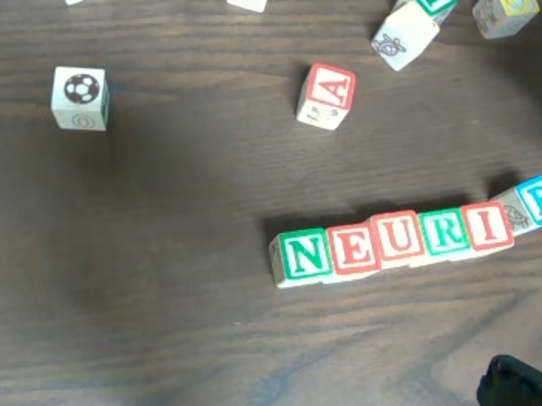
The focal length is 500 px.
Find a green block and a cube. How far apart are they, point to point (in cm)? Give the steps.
Green block: at (443, 232), depth ≈ 31.1 cm
Cube: at (81, 91), depth ≈ 30.8 cm
Gap in the image plane ≈ 24.1 cm
Depth gap = 31.1 - 30.8 = 0.3 cm
Straight-line distance = √(gap in the image plane² + depth gap²) = √(24.1² + 0.3²) = 24.1 cm
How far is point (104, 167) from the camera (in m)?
0.328
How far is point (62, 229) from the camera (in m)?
0.313
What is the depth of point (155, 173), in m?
0.331
